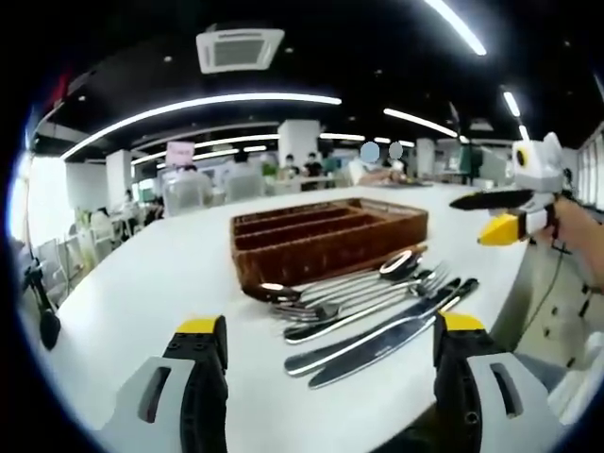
Along the viewing direction, how far away is the surface at (324,109) in metres? Roughly is fine. Digits only.
3.6
Along the viewing direction, how far away is the surface at (265,299) in metres? Roughly is fine. Digits only.
0.2
Along the viewing direction, how far away is the surface at (337,165) in metres? Roughly is fine. Digits only.
3.4
Along the viewing direction, how far away is the surface at (337,121) in metres? Roughly is fine. Digits only.
3.7
Along the viewing direction, how far away is the surface at (418,112) in metres? Roughly is fine. Digits only.
3.4
Could you tell me how far apart the surface at (337,121) and the surface at (265,299) really are in metres? Roughly is fine. Digits only.
4.3
distance the surface at (324,109) and the surface at (297,274)
Give it in metres. Roughly is fine. Digits only.
4.2
Depth order question: does the surface at (297,274) come after the surface at (304,363) going away from the camera?
yes
